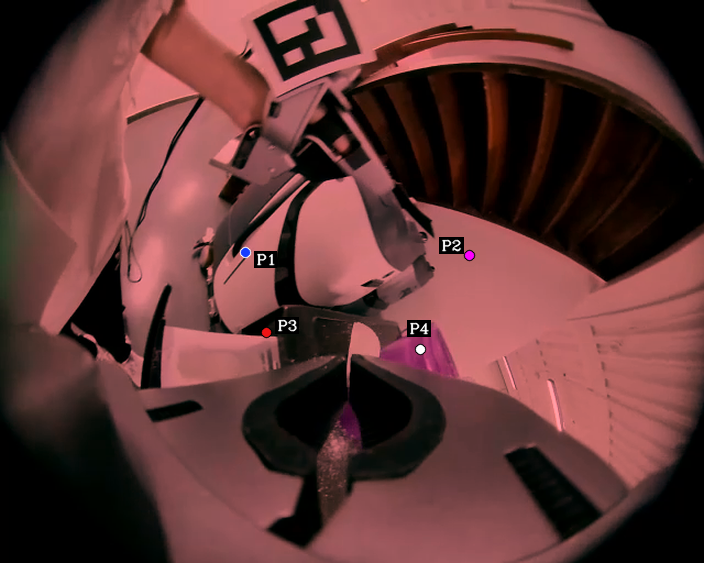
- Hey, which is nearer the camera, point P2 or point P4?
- Point P4
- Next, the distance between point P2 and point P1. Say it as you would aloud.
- One hundred sixty-one centimetres
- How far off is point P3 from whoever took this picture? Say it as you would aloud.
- Twenty-six centimetres
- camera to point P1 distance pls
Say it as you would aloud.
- Fifty-four centimetres
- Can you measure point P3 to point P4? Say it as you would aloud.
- Twenty-four centimetres
